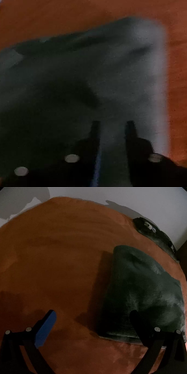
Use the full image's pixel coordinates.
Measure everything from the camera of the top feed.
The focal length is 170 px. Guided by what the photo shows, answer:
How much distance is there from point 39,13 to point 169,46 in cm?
44.7

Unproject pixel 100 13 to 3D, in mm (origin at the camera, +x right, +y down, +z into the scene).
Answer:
(12, -177, 345)

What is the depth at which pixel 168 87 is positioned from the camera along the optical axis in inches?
7.98

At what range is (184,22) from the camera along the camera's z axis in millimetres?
236

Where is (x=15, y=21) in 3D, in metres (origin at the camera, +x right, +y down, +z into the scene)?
(-0.312, -0.270, 0.560)

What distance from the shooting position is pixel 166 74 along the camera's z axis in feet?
0.698

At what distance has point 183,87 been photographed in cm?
19.3

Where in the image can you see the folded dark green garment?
(65, 94)

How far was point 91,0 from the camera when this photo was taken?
39.5cm

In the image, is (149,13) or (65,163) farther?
(149,13)

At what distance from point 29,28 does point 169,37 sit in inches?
16.26

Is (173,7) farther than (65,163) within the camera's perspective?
Yes

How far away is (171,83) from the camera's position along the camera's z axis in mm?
203

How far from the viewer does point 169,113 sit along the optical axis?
0.186 meters

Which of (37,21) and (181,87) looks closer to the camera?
(181,87)

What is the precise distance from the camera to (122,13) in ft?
1.033

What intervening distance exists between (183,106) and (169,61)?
72mm

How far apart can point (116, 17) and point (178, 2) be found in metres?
0.133
